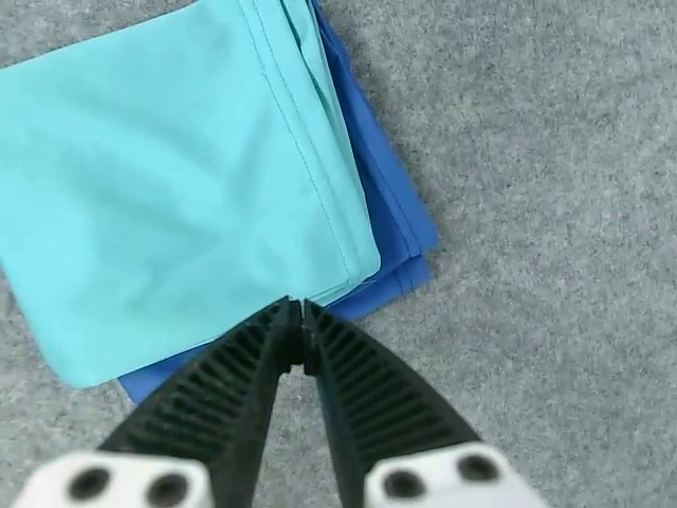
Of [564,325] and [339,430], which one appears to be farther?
[564,325]

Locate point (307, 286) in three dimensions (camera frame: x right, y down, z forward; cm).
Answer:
(-1.1, 1.7, 21.6)

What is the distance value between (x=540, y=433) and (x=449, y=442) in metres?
0.240

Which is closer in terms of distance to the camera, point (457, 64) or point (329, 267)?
point (329, 267)

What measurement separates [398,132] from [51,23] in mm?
186

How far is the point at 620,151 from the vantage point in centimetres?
27.8

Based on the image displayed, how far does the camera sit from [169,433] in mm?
85

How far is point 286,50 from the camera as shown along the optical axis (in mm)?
210

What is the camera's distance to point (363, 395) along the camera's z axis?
0.098 m

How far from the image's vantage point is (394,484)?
0.076 metres

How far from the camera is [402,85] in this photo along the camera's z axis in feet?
0.861

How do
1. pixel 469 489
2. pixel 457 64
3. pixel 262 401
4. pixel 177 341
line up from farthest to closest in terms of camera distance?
1. pixel 457 64
2. pixel 177 341
3. pixel 262 401
4. pixel 469 489

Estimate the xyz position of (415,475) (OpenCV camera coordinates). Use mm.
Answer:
(13, 36, 77)

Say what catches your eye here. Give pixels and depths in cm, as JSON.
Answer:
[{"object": "royal-blue folded shirt", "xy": [407, 227], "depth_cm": 24.4}, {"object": "flat rectangle", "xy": [160, 191], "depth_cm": 21.5}]

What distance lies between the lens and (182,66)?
0.698ft

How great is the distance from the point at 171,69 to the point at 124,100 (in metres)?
0.025

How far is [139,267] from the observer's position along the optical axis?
0.697 feet

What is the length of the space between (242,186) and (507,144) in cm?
15.2
